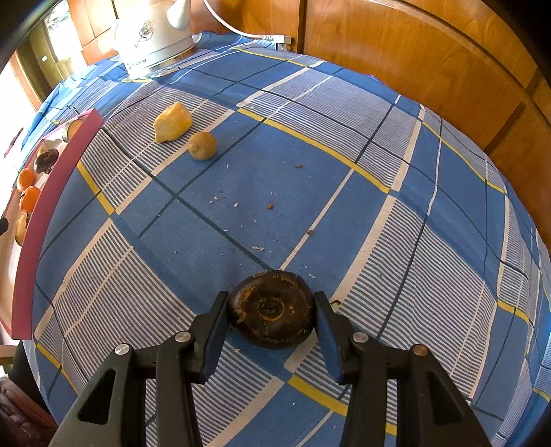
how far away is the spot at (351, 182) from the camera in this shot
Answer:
Roughly 15.4 cm.
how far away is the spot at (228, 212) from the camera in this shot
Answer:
Roughly 14.3 cm.
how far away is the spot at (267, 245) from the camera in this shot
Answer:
Roughly 13.6 cm.
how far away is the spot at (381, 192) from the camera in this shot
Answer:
Roughly 15.1 cm.
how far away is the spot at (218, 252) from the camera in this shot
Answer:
Roughly 13.3 cm.
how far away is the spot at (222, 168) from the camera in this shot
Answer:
Roughly 15.8 cm.
